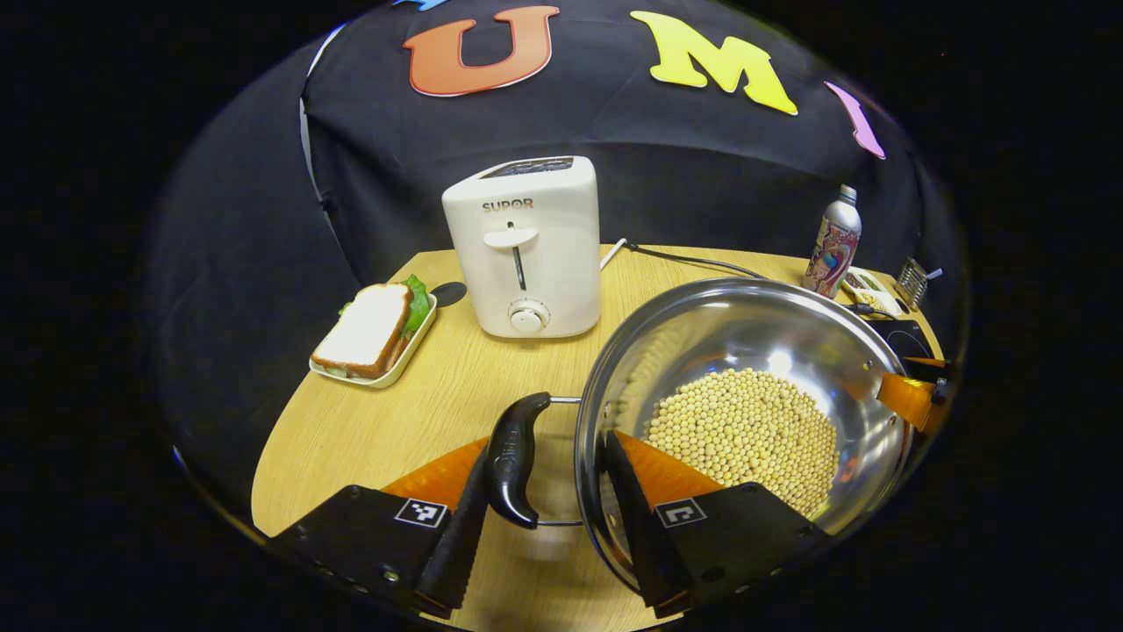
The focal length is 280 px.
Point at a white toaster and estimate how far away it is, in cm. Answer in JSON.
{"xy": [526, 250], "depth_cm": 18.5}
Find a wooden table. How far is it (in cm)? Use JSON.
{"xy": [395, 421], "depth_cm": 18.8}
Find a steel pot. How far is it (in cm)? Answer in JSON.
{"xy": [746, 325], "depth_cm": 18.5}
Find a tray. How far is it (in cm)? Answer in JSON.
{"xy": [400, 368], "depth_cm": 22.2}
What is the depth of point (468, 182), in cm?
18.9
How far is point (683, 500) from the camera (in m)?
0.067
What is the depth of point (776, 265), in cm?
33.4
